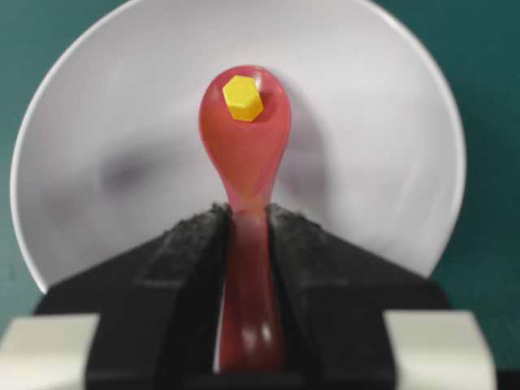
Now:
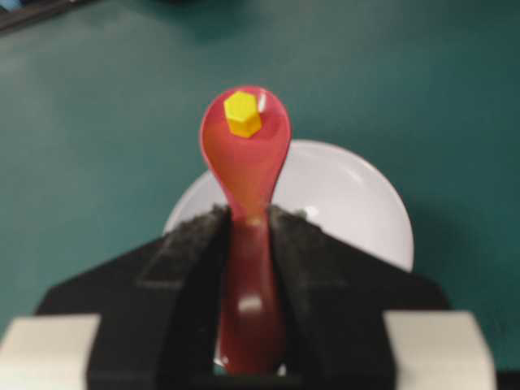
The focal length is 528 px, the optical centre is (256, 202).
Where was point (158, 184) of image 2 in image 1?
[41, 20]
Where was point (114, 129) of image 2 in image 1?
out of view
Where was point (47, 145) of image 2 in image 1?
out of view
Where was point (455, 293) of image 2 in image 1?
[477, 243]
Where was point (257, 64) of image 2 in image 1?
out of view
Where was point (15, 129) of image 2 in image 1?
out of view
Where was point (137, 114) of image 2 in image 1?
out of view
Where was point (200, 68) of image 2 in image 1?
out of view
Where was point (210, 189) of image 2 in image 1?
[109, 51]
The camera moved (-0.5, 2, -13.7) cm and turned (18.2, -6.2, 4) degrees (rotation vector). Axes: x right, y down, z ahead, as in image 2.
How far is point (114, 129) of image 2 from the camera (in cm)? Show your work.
In image 1: out of view, so can't triangulate
Depth ≈ 50.4 cm
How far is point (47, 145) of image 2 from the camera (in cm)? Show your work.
In image 1: out of view, so can't triangulate
Depth ≈ 51.4 cm
